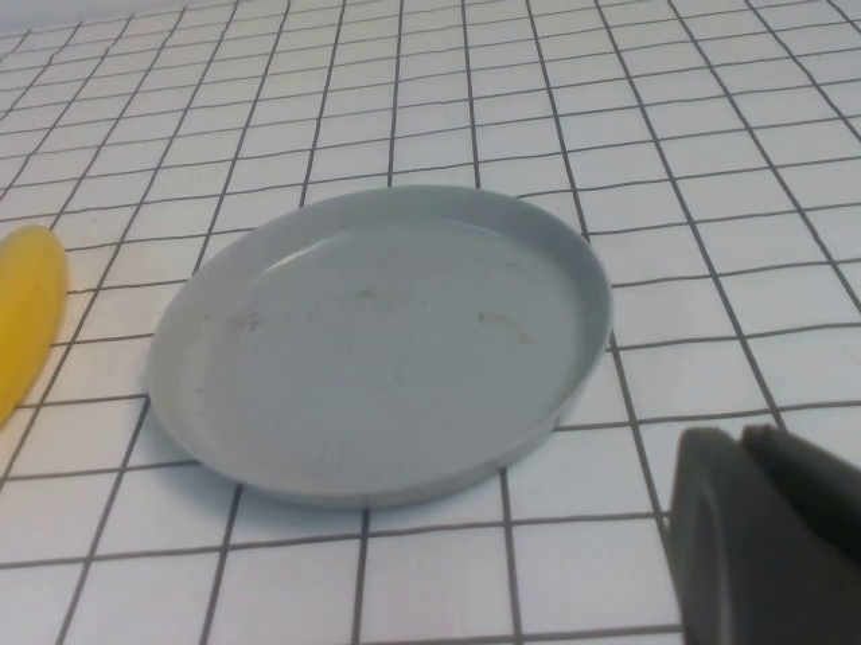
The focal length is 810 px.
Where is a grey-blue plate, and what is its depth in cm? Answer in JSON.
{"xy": [386, 343], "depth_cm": 34.0}
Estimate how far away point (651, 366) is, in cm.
31.6
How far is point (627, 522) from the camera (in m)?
0.265
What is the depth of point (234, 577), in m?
0.265
